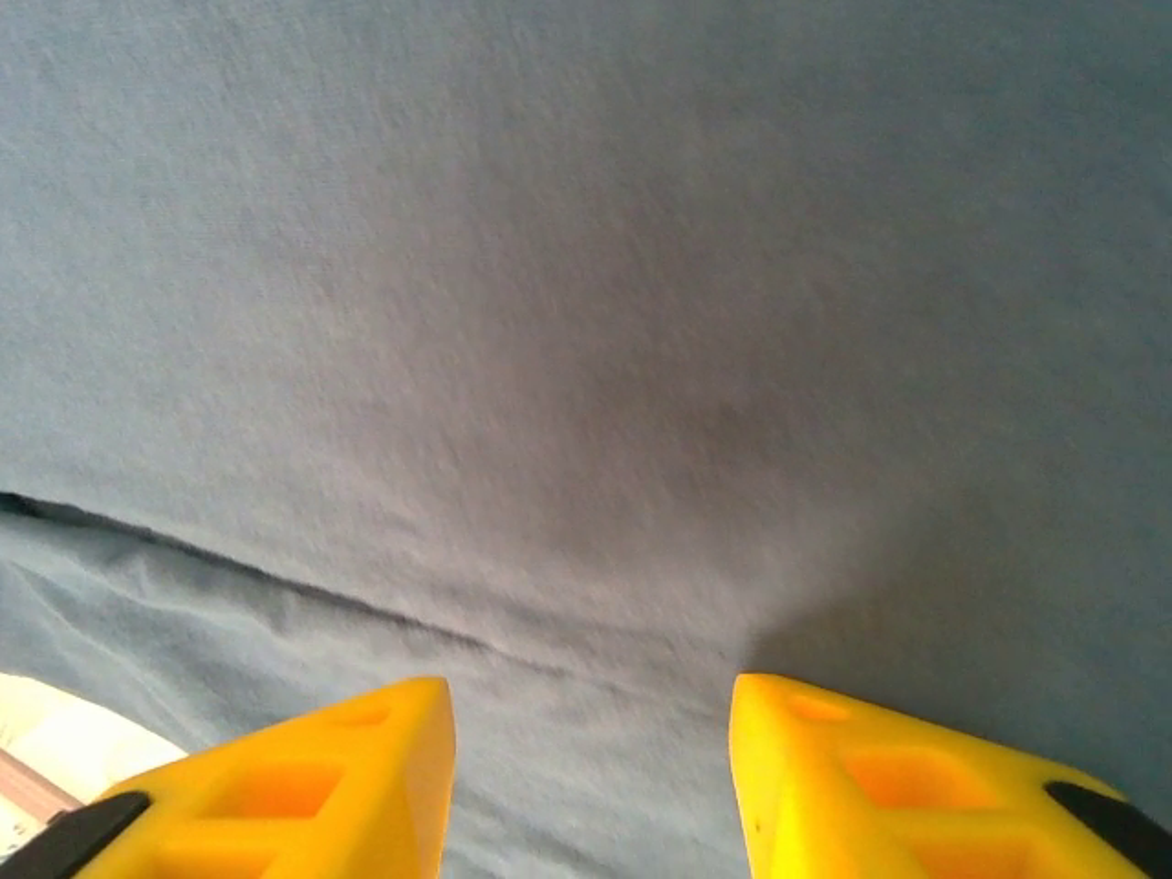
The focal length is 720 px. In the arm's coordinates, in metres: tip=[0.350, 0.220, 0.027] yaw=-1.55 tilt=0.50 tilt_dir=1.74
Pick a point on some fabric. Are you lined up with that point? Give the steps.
Fabric: pixel (579, 358)
Where the gripper would land: (635, 640)
Offset right in the image ≈ -0.008 m
Offset up in the image ≈ 0.043 m
Image right, in the arm's axes = (cos(yaw), sin(yaw)) = (cos(-1.55), sin(-1.55)) = (0.021, -1.000)
Image up, in the arm's axes = (-sin(yaw), cos(yaw)) = (1.000, 0.021)
Move = offset right * image right + offset up * image up = -0.008 * (0.021, -1.000) + 0.043 * (1.000, 0.021) = (0.043, 0.009) m
Target = tip + move = (0.350, 0.220) + (0.043, 0.009) = (0.393, 0.229) m
Length of the move = sqrt(0.043^2 + 0.009^2) = 0.044 m
Lined up (within 0.02 m)? 0.044 >= 0.02, so no
